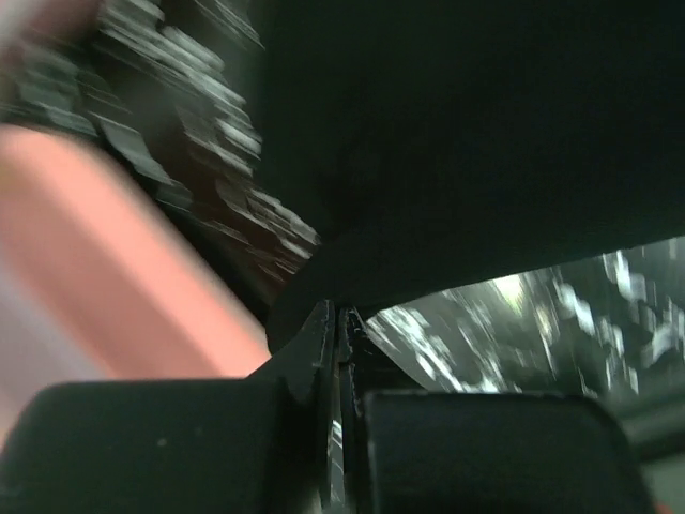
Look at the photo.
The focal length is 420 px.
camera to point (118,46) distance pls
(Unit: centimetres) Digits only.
28.5

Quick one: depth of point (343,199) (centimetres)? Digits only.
28.0

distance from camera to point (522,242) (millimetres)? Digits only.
237

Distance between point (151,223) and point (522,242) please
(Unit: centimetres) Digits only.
26.5

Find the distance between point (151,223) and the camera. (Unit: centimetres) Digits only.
32.0

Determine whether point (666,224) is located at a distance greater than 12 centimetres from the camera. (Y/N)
Y.

